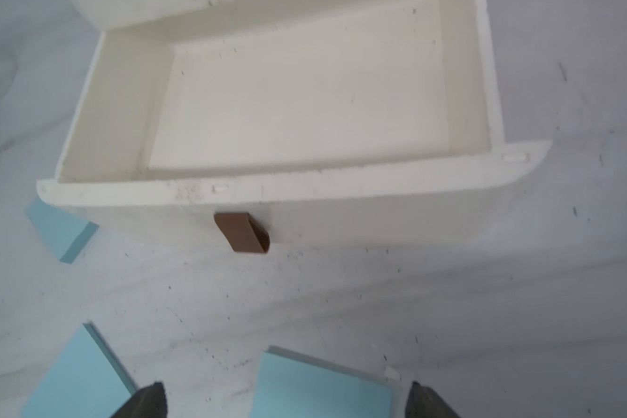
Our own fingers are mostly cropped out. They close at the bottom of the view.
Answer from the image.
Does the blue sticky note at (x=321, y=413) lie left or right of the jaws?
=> Easy: right.
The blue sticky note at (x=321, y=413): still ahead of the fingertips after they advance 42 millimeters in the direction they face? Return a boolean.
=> True
